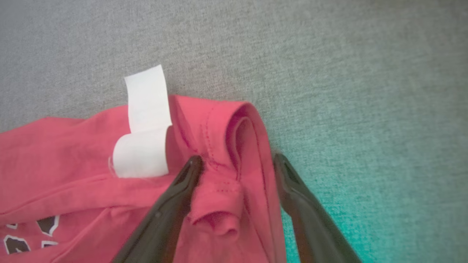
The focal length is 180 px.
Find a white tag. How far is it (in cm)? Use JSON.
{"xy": [139, 156], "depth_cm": 9.0}
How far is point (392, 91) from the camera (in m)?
0.084
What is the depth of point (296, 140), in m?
0.092
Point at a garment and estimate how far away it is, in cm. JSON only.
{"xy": [62, 190], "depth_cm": 10.3}
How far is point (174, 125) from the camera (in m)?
0.099
